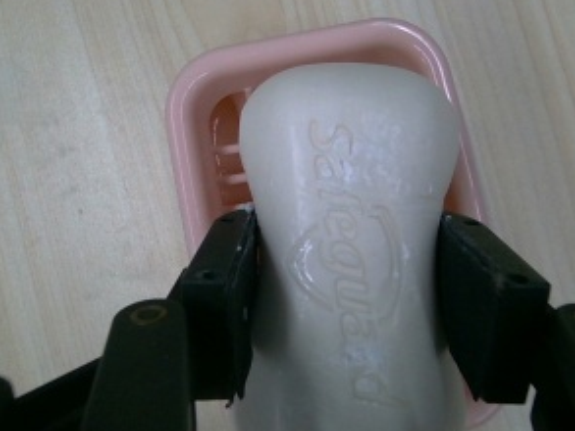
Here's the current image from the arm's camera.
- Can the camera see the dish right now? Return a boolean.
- true
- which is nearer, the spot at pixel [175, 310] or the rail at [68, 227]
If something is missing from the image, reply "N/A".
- N/A
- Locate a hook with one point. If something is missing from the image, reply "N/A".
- N/A
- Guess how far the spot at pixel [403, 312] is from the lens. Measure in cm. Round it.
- 7 centimeters
